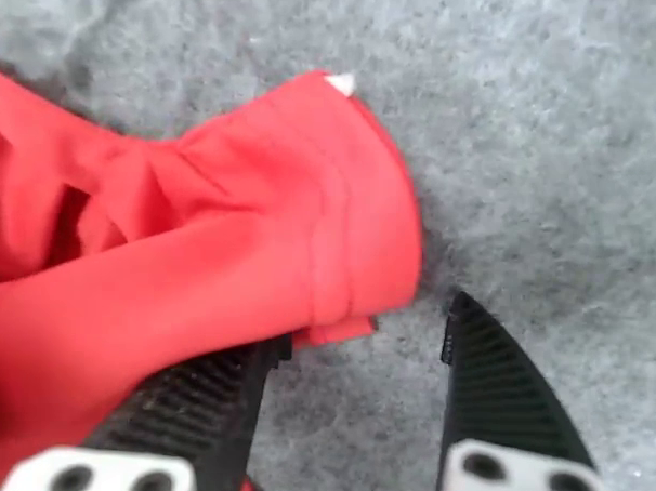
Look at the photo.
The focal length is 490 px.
Is the spot at pixel (355, 473) nearer to the camera than the spot at pixel (420, 302), or the other way round?

spot at pixel (420, 302)

Is the spot at pixel (349, 268) nearer to the camera than the spot at pixel (437, 430), or the other way round?

spot at pixel (349, 268)

How far from the camera would you say the spot at pixel (176, 207) is? Give it in inches. Digits only.

4.2

Checking: how far is the spot at pixel (207, 348) from my camera right now? Give it in inches. Digits only.

4.0

From this vantage point, how far off is the spot at pixel (574, 132)? Give it in inches. Digits only.

4.0

